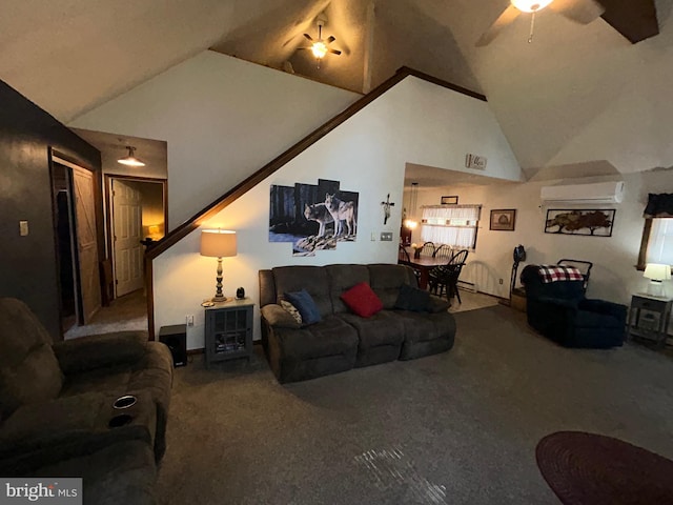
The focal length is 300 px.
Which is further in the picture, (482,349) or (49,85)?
(482,349)

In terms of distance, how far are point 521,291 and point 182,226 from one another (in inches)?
215

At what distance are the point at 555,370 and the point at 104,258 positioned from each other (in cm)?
610

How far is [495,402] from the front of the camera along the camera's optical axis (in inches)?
101

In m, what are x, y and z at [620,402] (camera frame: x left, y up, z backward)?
(-2.51, -1.32, -2.63)

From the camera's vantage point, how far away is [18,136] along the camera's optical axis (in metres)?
2.24

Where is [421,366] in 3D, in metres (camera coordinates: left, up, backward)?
(-0.89, -1.20, -3.12)

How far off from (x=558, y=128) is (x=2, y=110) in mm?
6017

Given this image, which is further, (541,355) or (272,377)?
(541,355)

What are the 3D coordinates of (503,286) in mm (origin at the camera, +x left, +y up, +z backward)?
(-3361, -689, -6004)

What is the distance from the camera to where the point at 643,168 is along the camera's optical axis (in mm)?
4160

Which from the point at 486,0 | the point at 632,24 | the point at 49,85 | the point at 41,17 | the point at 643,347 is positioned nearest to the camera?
the point at 41,17

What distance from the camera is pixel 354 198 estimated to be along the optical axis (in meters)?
3.81

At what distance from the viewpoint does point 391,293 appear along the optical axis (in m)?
3.73

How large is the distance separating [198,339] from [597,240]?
5.94 m

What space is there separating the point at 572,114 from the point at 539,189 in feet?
5.42

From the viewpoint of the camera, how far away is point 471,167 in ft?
15.3

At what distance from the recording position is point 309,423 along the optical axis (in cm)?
218

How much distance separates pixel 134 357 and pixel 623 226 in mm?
6255

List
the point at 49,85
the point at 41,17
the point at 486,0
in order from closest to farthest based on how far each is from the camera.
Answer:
the point at 41,17, the point at 49,85, the point at 486,0

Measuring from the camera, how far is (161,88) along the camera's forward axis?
135 inches

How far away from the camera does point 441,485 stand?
1.72 metres

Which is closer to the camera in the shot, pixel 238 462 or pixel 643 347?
pixel 238 462
